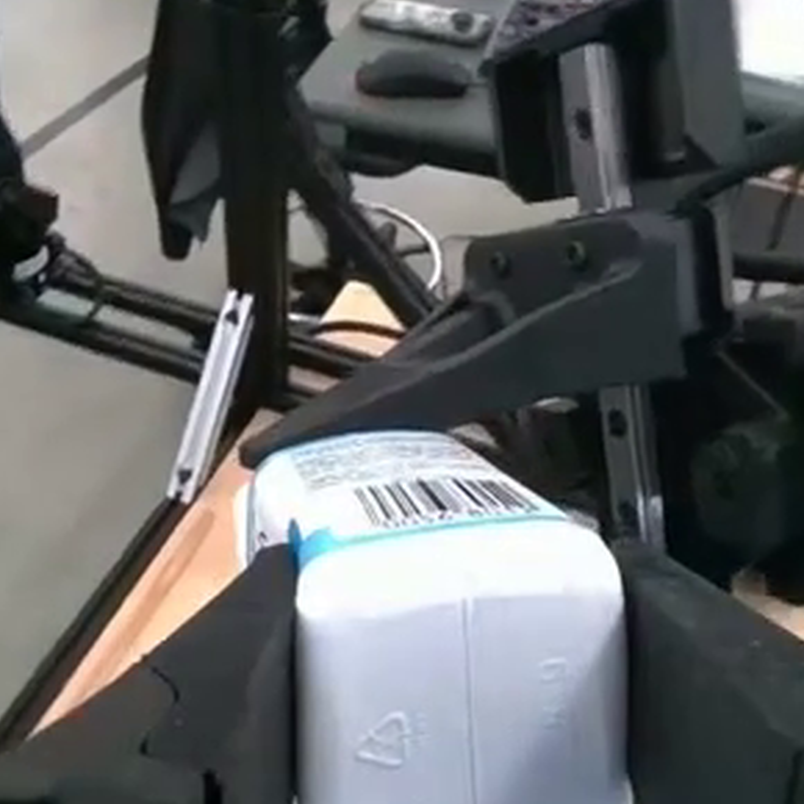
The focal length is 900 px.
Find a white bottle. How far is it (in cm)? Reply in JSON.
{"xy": [464, 799], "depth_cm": 8.9}
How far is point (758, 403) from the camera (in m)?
0.171
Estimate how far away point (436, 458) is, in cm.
12.1
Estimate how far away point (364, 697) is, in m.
0.086
